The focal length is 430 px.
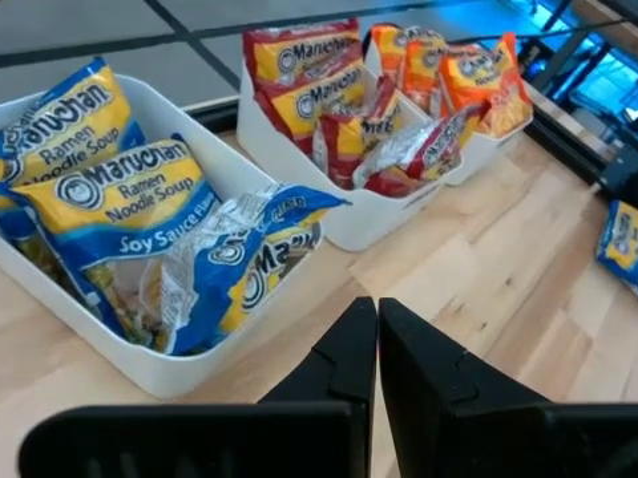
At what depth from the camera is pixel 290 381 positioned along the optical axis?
0.212 feet

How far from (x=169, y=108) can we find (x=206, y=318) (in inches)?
7.32

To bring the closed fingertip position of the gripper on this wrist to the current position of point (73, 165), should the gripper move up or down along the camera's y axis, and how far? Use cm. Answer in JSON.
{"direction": "up", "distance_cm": 6.4}

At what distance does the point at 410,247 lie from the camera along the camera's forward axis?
44.7 cm

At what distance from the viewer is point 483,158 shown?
51.2 cm

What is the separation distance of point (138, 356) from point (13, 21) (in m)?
1.909

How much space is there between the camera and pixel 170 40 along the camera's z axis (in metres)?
1.865

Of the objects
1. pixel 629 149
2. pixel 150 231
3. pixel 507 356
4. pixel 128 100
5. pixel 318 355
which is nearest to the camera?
pixel 318 355

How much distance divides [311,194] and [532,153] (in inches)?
22.95

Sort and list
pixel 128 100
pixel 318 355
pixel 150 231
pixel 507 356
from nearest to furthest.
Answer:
pixel 318 355 < pixel 150 231 < pixel 128 100 < pixel 507 356

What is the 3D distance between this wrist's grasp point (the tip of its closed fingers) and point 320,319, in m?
0.250

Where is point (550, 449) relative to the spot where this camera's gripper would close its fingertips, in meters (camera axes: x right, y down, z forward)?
(0.005, -0.003, -0.074)

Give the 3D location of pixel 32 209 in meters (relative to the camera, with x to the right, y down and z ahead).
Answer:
(-0.151, -0.016, 0.231)

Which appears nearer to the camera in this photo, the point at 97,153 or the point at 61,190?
the point at 61,190

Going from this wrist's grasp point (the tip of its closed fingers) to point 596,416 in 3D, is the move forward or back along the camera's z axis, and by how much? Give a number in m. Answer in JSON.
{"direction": "back", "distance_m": 0.075}

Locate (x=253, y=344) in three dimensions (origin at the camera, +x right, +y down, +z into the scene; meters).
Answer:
(-0.048, 0.078, 0.320)

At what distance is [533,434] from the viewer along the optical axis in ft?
0.121

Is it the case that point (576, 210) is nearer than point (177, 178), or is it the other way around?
point (177, 178)

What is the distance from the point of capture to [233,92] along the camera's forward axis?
179.2 centimetres

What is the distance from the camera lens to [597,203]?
0.665 m

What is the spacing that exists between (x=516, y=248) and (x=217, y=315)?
1.418 ft

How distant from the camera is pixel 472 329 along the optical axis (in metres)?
0.404

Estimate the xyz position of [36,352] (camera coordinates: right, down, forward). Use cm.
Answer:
(-17.2, 6.9, 26.5)

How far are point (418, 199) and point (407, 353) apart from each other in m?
0.329

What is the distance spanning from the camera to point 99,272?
240mm

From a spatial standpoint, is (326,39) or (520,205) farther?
(520,205)

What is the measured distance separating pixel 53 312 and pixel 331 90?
10.97 inches
